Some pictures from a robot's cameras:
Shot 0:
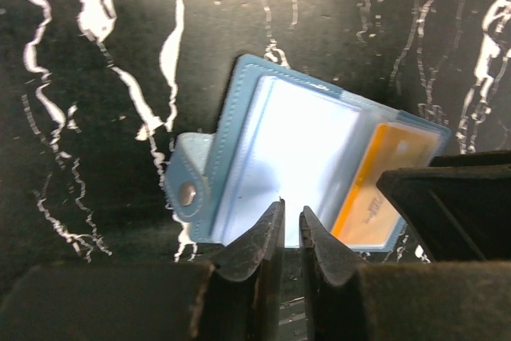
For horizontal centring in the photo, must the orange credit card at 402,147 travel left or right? left
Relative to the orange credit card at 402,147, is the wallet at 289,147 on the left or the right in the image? left
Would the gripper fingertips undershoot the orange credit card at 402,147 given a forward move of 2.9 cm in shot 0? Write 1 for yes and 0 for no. 1
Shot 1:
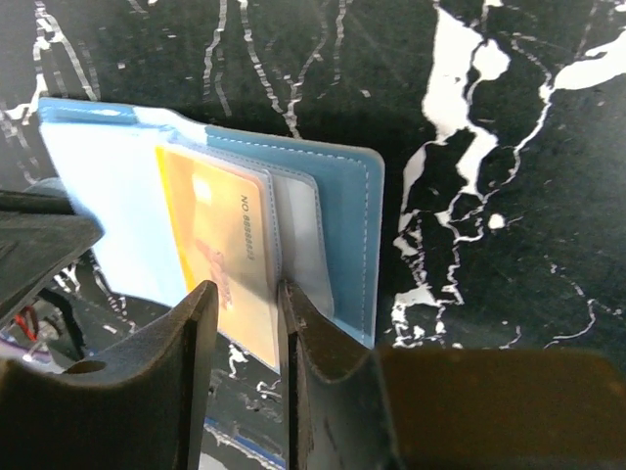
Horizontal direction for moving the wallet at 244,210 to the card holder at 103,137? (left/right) left
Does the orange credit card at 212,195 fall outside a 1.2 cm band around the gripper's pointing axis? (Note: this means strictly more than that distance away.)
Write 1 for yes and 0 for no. 1
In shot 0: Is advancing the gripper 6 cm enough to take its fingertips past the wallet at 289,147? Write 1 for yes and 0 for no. 1
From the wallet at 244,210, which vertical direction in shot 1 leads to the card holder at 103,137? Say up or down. up
